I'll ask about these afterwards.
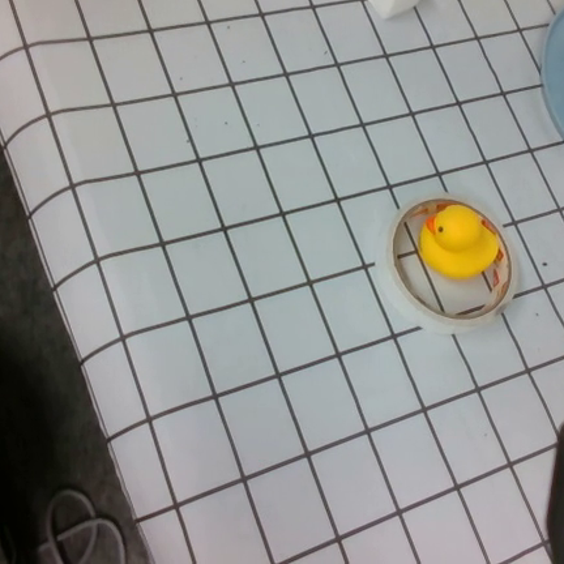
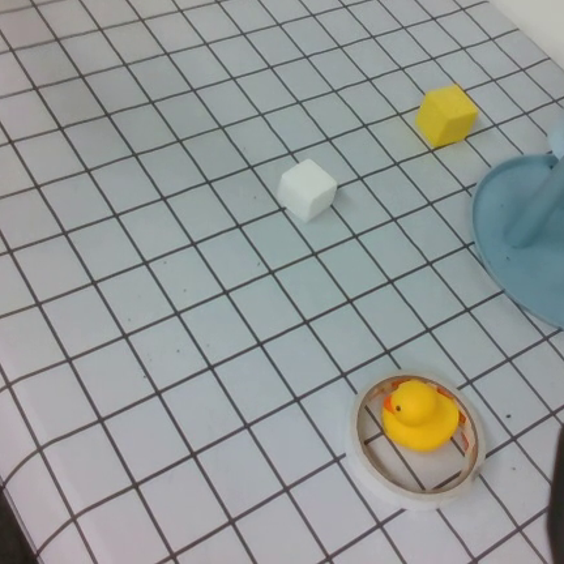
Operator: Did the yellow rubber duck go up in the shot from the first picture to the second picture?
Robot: No
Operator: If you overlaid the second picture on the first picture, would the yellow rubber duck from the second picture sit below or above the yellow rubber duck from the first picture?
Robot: Below
